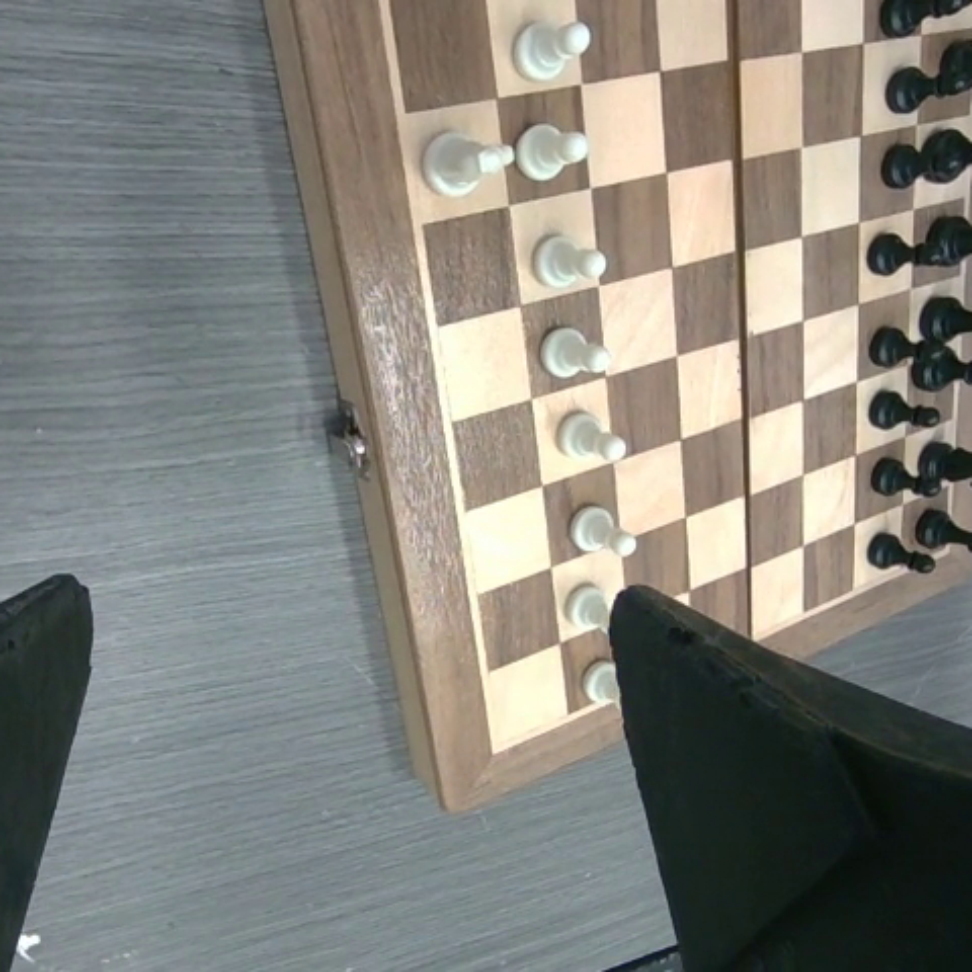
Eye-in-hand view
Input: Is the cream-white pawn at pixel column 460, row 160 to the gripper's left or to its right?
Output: Right.
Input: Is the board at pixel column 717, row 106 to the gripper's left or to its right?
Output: Right.
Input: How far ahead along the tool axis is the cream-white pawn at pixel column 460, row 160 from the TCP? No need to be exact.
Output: Roughly 14 centimeters.
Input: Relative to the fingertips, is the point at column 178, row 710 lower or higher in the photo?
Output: Lower.
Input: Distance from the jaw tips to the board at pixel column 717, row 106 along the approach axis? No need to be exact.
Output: Roughly 20 centimeters.
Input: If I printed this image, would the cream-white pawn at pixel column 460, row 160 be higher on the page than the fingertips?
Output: Yes.
